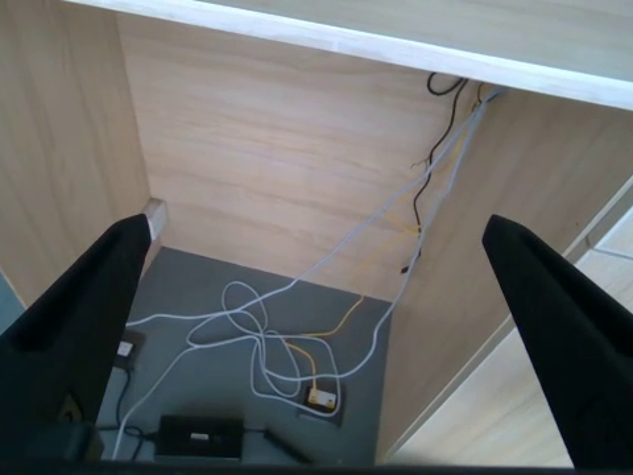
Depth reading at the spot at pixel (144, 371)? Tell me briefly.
About 40.1 inches from the camera.
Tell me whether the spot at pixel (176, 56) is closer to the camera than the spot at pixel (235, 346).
yep
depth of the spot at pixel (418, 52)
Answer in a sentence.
It's about 13.1 inches away.
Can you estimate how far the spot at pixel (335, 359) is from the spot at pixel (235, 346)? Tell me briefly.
Straight line: 10.1 inches.
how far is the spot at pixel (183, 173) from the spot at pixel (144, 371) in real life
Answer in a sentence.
It's about 19.2 inches.
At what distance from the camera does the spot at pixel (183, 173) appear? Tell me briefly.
Looks like 39.4 inches.
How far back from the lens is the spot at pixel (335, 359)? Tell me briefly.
About 43.3 inches from the camera.
